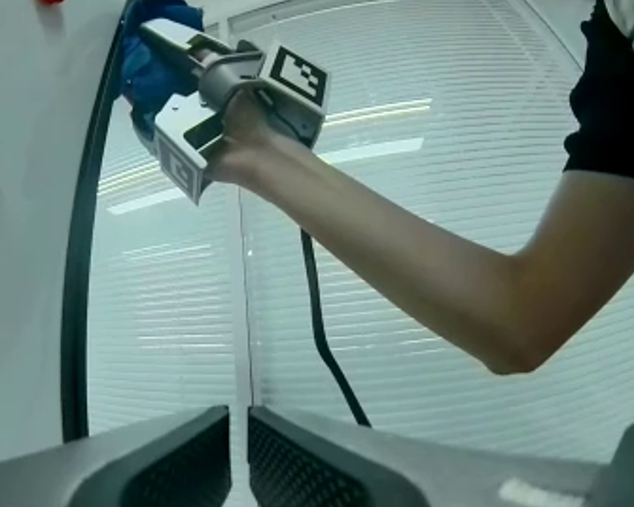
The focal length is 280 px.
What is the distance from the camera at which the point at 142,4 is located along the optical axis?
18.2 centimetres

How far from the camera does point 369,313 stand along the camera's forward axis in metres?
0.571

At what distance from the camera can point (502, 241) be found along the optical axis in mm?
589

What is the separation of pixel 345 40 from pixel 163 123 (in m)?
0.812

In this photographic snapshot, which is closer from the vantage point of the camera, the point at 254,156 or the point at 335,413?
the point at 254,156

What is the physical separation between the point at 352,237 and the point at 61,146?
0.214 metres

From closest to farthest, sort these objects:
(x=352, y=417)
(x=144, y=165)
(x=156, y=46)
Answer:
(x=156, y=46) < (x=352, y=417) < (x=144, y=165)

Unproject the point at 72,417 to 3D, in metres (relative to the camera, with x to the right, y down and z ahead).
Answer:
(-0.123, 0.089, 0.101)

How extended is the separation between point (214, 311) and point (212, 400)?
0.196 meters

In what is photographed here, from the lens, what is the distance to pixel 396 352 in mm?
549

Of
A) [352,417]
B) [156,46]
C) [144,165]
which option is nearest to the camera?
[156,46]

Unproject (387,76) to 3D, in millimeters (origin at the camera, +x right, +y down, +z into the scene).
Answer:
(203, -461, 710)

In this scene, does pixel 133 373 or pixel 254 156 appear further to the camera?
pixel 133 373

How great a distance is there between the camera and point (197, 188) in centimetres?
20.5

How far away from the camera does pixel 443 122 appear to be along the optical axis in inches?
26.17

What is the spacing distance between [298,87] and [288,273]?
0.425 meters

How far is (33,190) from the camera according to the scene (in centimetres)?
10.1

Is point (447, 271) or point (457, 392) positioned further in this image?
point (457, 392)

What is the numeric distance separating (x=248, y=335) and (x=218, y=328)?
7.0cm

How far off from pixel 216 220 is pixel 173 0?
487mm

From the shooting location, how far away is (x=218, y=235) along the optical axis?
62.8 cm

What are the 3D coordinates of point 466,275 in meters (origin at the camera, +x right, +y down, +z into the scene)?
(0.118, 0.016, 0.225)

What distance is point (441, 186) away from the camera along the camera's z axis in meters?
0.626
